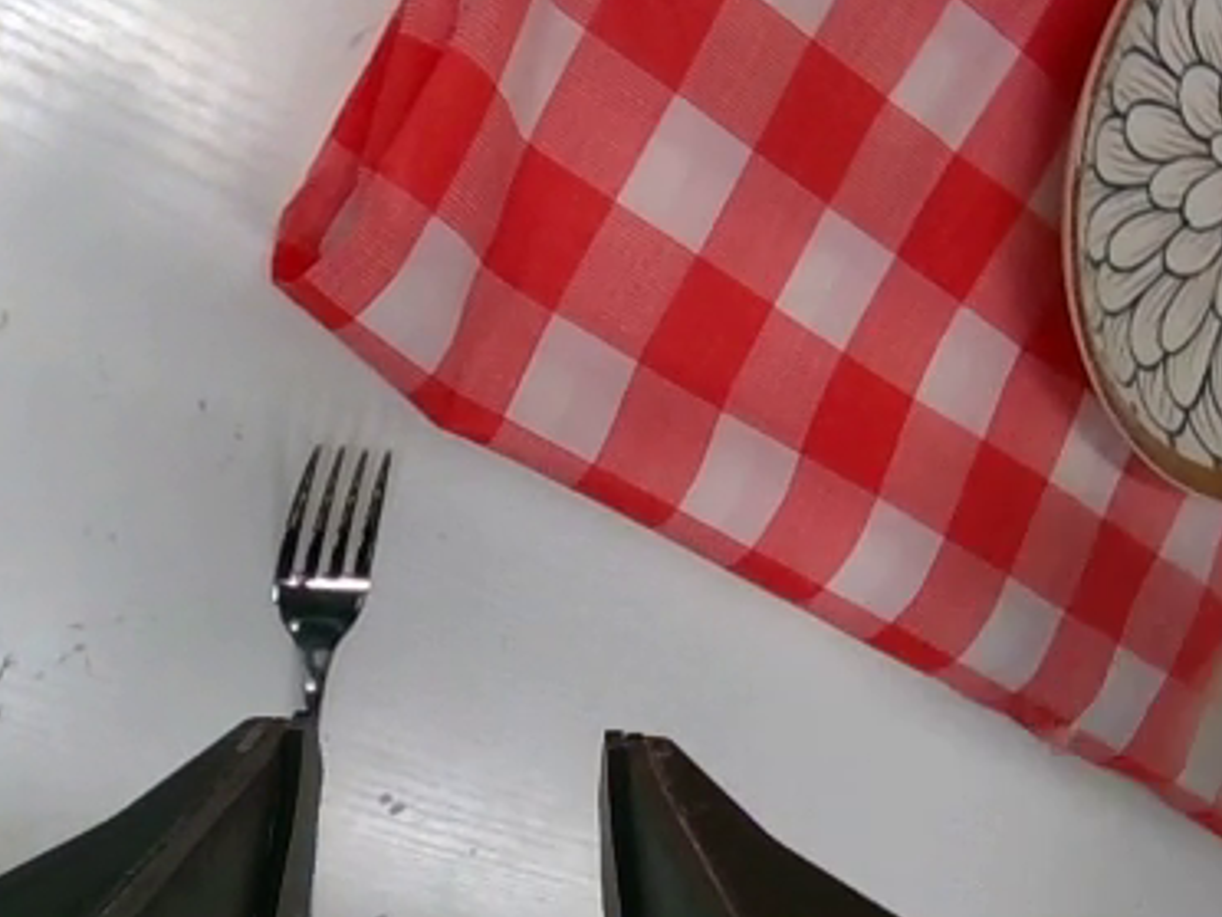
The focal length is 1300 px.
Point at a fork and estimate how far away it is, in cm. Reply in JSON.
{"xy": [323, 557], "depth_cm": 35.6}
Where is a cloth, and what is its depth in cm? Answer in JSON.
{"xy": [770, 205], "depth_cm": 35.5}
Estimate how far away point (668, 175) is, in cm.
34.3
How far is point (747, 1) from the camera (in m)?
0.335
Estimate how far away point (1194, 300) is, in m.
0.403
